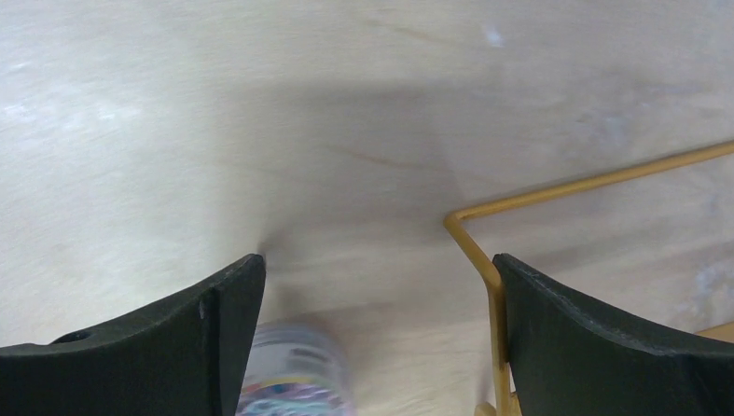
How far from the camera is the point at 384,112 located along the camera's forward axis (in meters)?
0.142

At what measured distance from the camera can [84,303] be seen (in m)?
0.149

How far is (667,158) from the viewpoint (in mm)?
169

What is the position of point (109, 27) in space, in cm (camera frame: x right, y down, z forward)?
(-7.5, -5.2, 12.0)

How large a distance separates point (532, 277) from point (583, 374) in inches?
1.43

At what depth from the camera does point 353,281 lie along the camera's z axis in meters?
0.164

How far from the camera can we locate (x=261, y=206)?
14.7cm

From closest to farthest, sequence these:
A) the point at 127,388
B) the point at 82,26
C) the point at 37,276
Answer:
the point at 127,388 → the point at 82,26 → the point at 37,276

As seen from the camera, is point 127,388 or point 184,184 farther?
point 184,184

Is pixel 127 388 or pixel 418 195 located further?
pixel 418 195

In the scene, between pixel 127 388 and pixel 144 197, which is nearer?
pixel 127 388

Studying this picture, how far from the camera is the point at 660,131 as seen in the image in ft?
0.537

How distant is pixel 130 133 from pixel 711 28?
0.213 meters

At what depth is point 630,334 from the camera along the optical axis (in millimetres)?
73

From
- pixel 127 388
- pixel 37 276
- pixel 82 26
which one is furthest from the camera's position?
pixel 37 276

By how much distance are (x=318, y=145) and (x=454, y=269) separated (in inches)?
3.05

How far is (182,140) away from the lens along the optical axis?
0.441ft

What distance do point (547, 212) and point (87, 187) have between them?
0.563 feet

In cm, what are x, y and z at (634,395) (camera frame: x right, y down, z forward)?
(4.4, 3.1, 6.3)

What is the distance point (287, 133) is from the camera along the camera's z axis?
0.139 metres

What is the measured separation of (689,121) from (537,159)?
2.76 inches

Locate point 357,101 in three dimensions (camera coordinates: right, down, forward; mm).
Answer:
(-3, -36, 139)

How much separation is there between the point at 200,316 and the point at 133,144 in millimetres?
68
